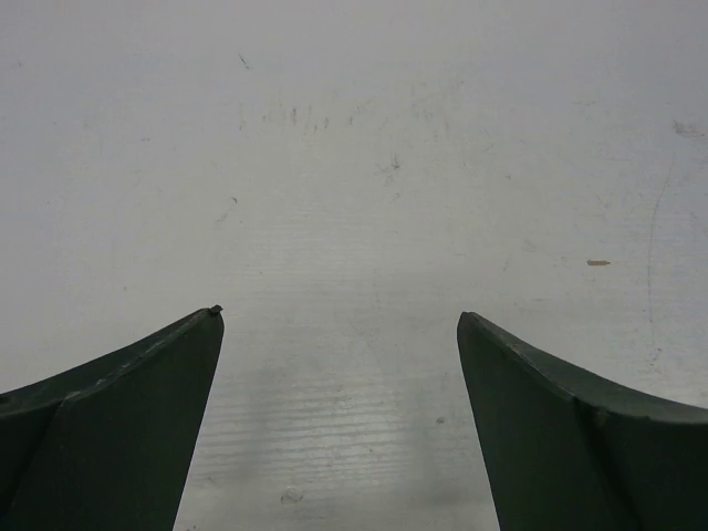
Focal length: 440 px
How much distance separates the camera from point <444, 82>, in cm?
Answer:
29.1 centimeters.
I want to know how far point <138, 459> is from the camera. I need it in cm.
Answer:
9.4 centimeters.
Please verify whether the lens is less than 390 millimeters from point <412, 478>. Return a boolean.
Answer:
True
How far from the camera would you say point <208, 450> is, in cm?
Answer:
18.5 centimeters.
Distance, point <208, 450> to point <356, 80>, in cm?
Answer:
23.9 centimeters.
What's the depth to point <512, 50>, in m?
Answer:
0.309 meters.
